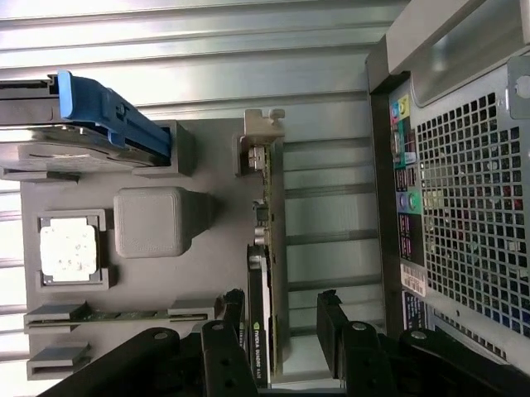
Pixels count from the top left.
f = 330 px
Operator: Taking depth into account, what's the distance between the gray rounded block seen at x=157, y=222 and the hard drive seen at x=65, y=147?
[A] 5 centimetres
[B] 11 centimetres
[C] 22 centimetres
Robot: A
